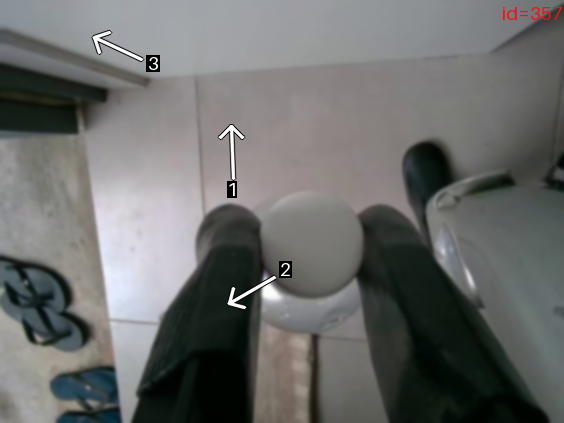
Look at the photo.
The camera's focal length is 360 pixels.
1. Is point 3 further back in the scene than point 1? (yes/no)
No
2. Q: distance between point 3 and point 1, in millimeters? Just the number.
285
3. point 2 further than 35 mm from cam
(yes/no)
Yes
